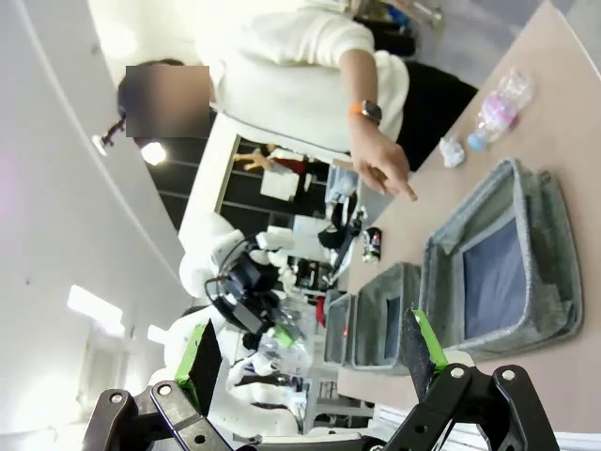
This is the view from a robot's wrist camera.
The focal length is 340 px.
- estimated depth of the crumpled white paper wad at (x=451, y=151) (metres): 0.63
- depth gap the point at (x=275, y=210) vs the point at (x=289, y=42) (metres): 5.88
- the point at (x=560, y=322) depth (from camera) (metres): 0.28
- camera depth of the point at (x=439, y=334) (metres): 0.54
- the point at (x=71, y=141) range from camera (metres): 1.93
